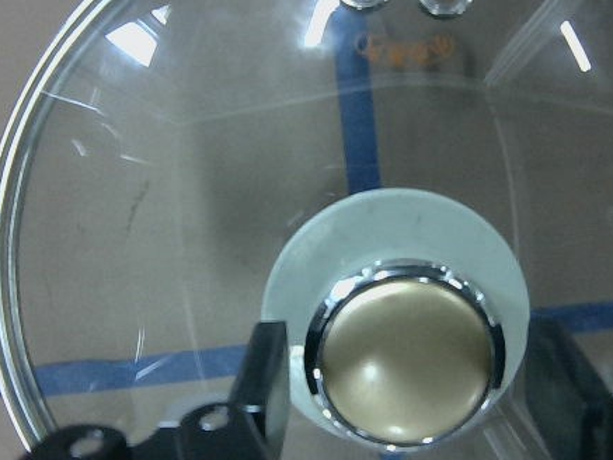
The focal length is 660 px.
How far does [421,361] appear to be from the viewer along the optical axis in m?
0.138

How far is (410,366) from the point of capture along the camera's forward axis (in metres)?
0.139

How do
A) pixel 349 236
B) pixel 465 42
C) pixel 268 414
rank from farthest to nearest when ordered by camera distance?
pixel 465 42 → pixel 349 236 → pixel 268 414

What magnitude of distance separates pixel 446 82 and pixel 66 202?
0.115 m

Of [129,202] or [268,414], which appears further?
[129,202]

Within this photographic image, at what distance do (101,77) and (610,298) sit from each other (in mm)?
166

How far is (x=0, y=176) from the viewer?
0.193m

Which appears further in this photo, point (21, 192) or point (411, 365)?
point (21, 192)

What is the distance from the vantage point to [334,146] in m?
0.192

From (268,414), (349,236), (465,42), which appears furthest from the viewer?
(465,42)

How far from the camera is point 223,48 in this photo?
0.186 meters

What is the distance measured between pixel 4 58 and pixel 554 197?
0.541 feet

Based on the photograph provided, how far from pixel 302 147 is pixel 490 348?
83 mm

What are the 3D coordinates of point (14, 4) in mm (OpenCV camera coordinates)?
(-82, -63, 188)

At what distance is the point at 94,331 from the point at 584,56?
166 mm

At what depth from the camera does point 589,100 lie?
18.7 centimetres

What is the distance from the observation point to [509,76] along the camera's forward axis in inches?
7.31

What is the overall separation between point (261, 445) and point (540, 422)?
0.070 metres

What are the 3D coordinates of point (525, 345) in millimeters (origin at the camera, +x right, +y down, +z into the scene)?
(53, 28, 156)

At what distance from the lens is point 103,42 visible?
0.187 meters

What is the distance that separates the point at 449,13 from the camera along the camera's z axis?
0.597 ft

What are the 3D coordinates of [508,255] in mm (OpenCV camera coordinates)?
(49, 6, 157)

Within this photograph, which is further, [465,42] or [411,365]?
[465,42]
